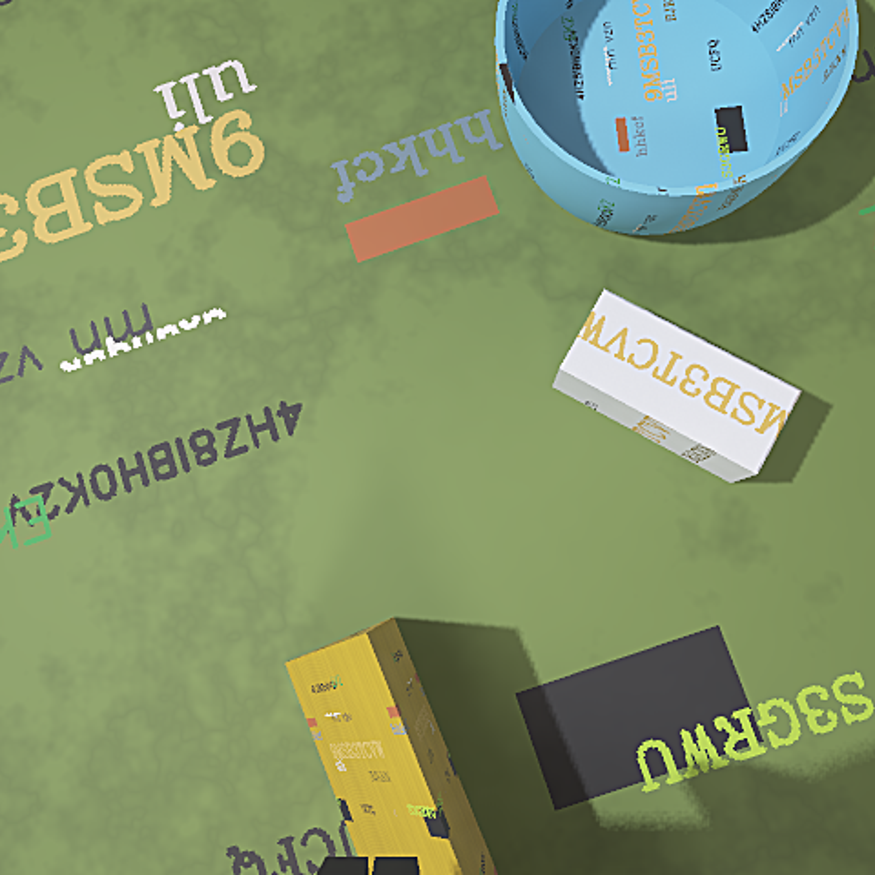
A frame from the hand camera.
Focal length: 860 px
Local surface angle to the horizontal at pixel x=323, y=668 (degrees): 60°
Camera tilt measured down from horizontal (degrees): 81°
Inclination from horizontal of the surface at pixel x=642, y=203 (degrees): 89°
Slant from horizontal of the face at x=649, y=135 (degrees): 0°
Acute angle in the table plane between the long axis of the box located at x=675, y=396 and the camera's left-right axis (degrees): 30°
